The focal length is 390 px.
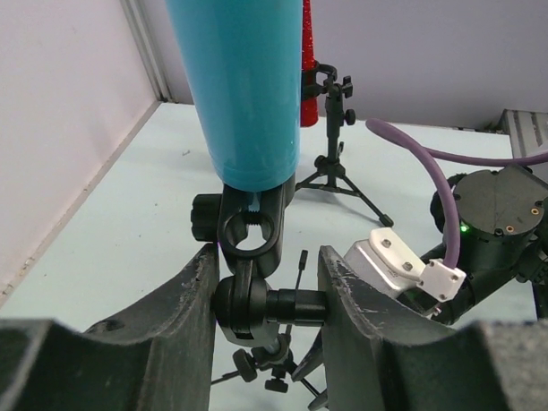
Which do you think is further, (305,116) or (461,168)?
(461,168)

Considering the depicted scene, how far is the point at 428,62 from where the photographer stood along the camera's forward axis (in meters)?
0.694

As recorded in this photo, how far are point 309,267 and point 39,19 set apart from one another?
0.546m

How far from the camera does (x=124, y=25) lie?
0.758 m

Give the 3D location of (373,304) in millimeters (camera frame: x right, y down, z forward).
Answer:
(23, 23, 87)

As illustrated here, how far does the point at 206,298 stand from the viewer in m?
0.105

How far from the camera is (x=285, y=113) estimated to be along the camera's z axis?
0.371 feet

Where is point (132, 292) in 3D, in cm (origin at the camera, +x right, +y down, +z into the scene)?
(-20.1, 12.3, 54.6)

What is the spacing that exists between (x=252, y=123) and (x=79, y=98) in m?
0.677

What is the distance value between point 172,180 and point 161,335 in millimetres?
647

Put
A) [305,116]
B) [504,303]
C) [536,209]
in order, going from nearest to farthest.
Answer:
[536,209], [504,303], [305,116]

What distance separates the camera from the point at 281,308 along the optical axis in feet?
0.392

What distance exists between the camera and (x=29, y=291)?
0.563 metres

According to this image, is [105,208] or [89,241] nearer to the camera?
[89,241]

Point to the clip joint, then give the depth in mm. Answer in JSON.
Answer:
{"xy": [239, 303], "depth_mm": 118}

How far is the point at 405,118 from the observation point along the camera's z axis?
0.791 m

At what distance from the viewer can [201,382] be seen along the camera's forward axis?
0.097m

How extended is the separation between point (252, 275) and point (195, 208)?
0.106 feet
